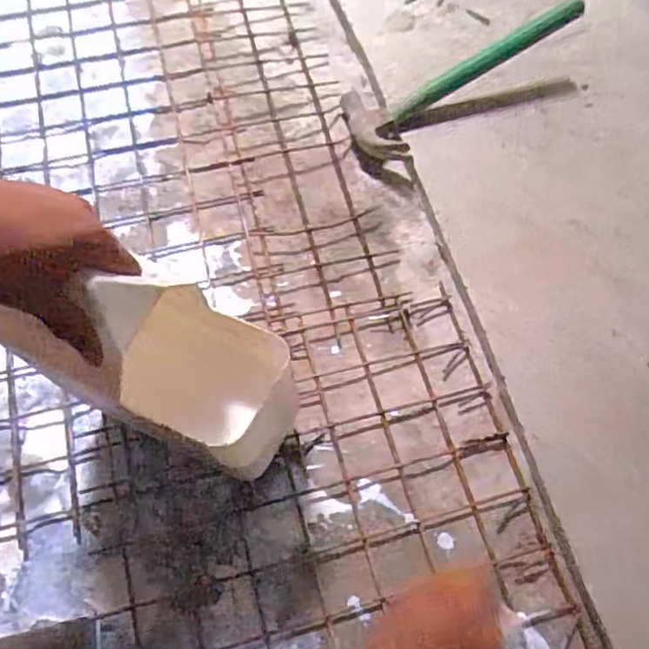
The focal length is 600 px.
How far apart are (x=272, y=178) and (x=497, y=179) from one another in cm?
27.7

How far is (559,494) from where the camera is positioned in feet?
1.837

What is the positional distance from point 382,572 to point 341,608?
0.050 m

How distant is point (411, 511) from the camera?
0.568 meters

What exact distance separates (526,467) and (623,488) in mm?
93

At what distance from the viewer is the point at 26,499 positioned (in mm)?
589

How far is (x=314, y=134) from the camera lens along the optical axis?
31.20 inches

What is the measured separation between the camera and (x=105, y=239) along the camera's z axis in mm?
371

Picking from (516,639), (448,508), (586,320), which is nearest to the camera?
(516,639)

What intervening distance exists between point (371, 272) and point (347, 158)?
0.170 metres

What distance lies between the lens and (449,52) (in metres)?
0.845

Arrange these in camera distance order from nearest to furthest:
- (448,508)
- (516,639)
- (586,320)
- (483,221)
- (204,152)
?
1. (516,639)
2. (448,508)
3. (586,320)
4. (483,221)
5. (204,152)

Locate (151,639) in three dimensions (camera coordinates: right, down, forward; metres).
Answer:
(-0.153, 0.280, 0.522)

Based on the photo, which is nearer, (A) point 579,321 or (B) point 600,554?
(B) point 600,554

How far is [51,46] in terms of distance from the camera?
891 mm

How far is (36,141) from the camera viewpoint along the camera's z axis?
81.0cm

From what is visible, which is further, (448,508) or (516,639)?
(448,508)

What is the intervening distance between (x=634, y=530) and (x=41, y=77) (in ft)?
3.030

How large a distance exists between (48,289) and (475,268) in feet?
1.524

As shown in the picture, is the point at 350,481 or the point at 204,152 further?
the point at 204,152

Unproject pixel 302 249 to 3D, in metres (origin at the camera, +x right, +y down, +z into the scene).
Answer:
(-0.024, -0.086, 0.712)

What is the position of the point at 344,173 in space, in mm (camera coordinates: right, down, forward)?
(28, -187, 765)

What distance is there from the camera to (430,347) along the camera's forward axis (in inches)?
25.57
